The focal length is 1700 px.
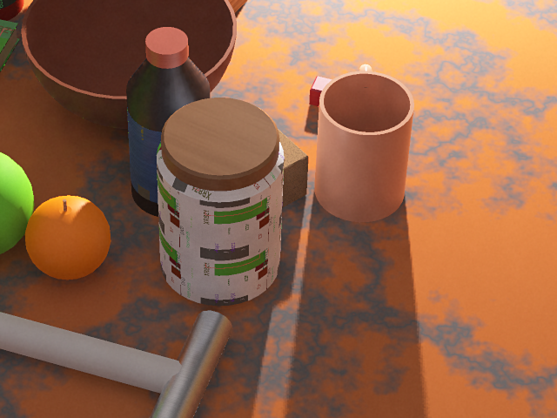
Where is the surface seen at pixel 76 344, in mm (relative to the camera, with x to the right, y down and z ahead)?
(-139, 93, 1168)

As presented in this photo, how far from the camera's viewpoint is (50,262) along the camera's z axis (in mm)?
1209

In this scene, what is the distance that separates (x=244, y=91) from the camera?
54.70 inches

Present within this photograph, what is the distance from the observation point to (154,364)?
1.157 m

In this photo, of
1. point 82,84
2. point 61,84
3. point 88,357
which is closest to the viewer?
point 88,357

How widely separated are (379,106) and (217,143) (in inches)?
7.22

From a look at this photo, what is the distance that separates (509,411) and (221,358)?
0.666ft

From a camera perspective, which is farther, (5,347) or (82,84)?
(82,84)

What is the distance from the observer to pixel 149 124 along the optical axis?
1.221 m

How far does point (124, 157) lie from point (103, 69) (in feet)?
0.331

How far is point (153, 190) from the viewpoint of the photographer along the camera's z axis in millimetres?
1269

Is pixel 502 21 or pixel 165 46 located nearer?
pixel 165 46

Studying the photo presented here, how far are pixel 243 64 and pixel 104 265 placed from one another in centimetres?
24.8

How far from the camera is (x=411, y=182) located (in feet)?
4.334

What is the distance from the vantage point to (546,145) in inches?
53.29

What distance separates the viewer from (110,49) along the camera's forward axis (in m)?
1.408

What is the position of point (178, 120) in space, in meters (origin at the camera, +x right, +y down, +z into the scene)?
(-0.068, -0.061, 1.169)
